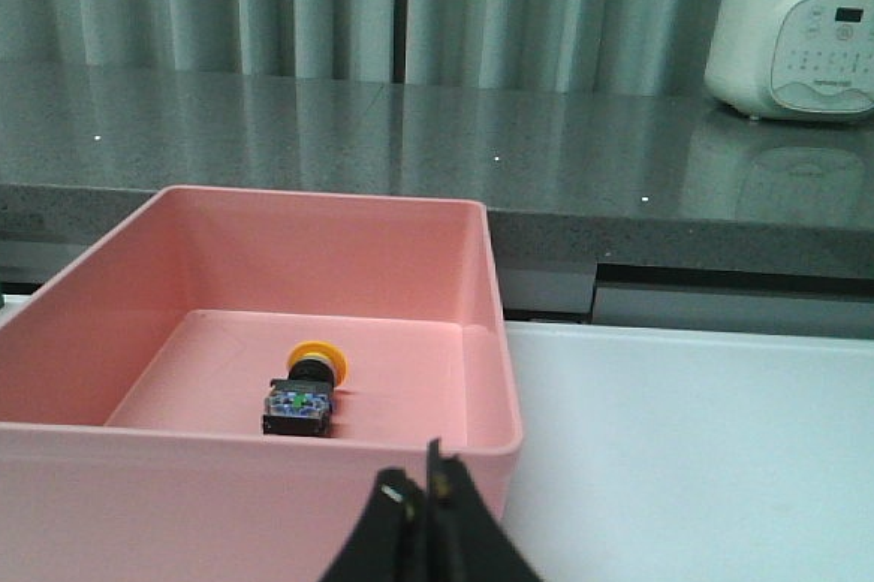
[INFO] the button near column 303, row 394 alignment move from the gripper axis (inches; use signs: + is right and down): [-2.7, 4.8]
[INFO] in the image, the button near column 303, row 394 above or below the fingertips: above
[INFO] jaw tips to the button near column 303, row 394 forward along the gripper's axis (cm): 29.1
